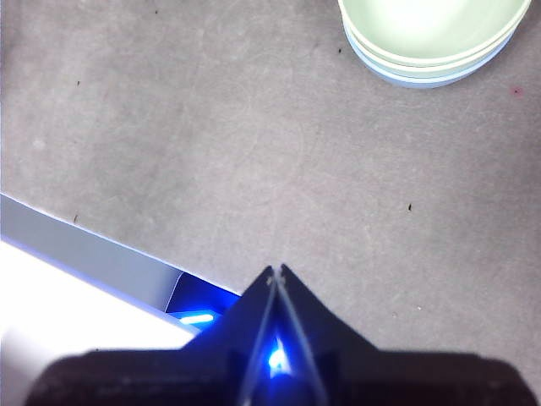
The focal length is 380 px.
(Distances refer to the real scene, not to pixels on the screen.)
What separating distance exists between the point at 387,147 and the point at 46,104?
392 millimetres

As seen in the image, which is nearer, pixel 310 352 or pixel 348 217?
pixel 310 352

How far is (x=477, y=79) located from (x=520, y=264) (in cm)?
16.2

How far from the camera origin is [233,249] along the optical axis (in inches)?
14.66

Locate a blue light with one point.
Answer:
(198, 319)

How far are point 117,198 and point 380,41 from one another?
310mm

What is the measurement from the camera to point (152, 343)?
370mm

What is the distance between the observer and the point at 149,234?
15.58 inches

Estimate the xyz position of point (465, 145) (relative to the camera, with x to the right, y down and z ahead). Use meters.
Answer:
(0.163, -0.048, 0.333)

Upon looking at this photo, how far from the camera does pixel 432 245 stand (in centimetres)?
32.9

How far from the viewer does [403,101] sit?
35.0cm

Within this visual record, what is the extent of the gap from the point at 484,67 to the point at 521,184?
0.11 meters

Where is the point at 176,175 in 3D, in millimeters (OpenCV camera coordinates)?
(-105, -27, 397)

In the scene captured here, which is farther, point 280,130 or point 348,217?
point 280,130

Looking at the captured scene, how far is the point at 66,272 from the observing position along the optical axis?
402 millimetres

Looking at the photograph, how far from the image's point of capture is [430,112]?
343 millimetres

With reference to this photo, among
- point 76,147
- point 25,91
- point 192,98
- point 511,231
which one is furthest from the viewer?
point 25,91

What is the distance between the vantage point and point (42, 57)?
1.517 ft
